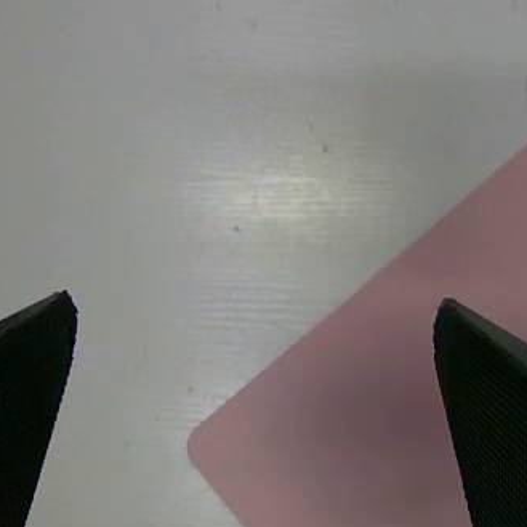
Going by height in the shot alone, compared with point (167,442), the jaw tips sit higher.
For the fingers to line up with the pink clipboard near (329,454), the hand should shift 1.4 inches right.
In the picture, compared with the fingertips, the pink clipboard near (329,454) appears lower.
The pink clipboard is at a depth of 13.1 inches.
